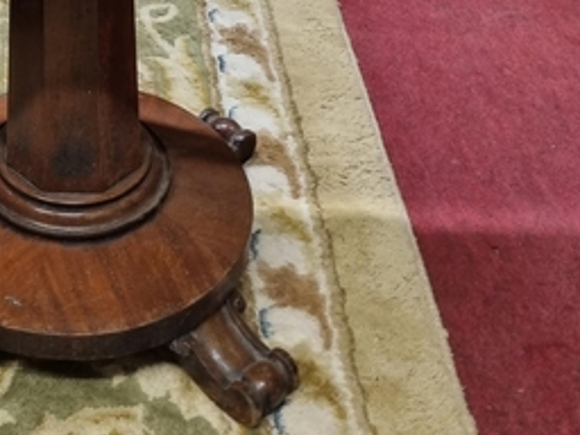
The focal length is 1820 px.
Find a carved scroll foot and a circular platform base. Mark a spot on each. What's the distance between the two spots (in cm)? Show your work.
Carved scroll foot: pixel (236, 365), depth ≈ 206.4 cm
Circular platform base: pixel (73, 273), depth ≈ 208.1 cm
Offset across the image ≈ 21.2 cm
Depth offset = 208.1 - 206.4 = 1.7 cm
Total distance = sqrt(offset across the image^2 + depth offset^2) = sqrt(21.2^2 + 1.7^2) = 21.3 cm
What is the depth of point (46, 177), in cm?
211.1
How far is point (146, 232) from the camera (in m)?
2.127
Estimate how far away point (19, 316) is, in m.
2.037
